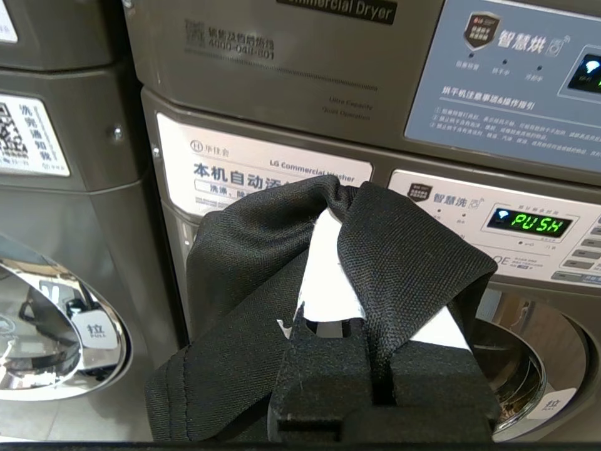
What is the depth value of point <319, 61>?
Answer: Its depth is about 11 inches.
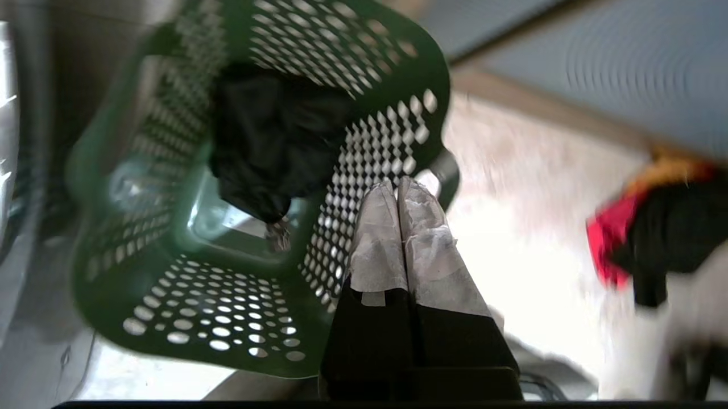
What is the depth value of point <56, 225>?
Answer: Its depth is about 12 inches.
